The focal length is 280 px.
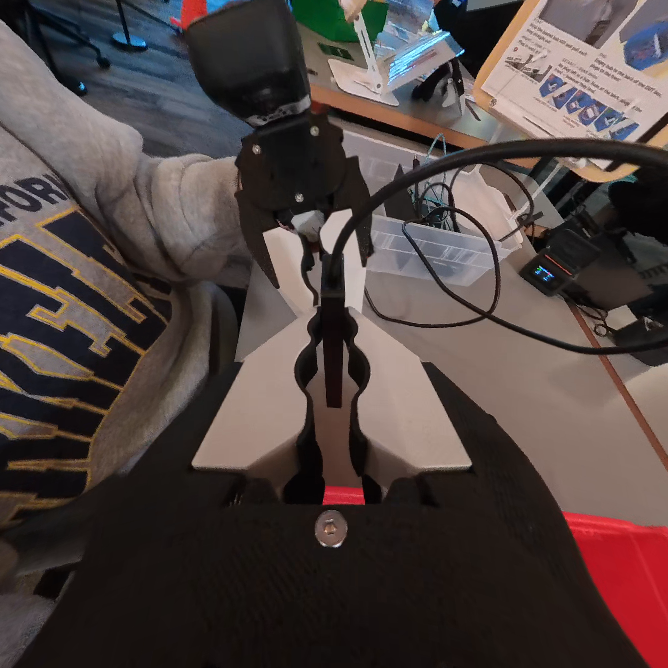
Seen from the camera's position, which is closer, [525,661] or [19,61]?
[525,661]

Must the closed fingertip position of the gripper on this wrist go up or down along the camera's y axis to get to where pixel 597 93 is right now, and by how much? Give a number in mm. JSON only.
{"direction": "up", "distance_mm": 378}

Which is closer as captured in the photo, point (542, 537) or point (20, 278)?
point (542, 537)

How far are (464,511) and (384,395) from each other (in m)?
0.034

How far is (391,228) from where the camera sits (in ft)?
1.188

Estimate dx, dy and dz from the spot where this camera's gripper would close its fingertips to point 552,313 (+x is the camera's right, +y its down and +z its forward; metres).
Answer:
(0.396, -0.023, 0.354)

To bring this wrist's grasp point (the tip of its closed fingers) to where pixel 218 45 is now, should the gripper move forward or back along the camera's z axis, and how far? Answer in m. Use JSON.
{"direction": "back", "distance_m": 0.049}

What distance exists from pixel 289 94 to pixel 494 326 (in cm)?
43.3

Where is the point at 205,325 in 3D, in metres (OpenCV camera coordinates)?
(-0.171, -0.011, 0.373)

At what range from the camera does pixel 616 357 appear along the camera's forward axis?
48.5cm

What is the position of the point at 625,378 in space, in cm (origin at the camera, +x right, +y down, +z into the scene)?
(48.0, 7.3, 46.1)

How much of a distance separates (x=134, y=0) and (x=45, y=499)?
455.3 cm

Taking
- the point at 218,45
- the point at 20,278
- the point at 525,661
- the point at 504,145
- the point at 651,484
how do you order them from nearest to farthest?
the point at 525,661, the point at 504,145, the point at 218,45, the point at 20,278, the point at 651,484

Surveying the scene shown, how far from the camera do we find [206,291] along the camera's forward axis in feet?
1.394

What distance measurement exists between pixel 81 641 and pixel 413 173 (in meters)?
0.117

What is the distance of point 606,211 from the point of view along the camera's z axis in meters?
2.104

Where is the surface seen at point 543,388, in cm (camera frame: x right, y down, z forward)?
(30.2, 7.8, 40.4)

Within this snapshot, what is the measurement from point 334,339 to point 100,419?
254 millimetres

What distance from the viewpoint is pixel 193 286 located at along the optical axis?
40.6 centimetres

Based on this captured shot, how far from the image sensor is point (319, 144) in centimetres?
18.4

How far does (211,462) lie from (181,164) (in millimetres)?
339

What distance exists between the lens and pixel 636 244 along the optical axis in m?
2.326

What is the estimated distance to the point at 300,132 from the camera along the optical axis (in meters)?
0.183

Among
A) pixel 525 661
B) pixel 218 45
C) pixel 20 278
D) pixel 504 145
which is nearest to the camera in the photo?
pixel 525 661

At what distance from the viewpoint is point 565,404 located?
1.303 ft

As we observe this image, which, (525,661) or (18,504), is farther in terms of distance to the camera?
(18,504)

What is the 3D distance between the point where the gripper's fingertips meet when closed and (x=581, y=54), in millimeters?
673
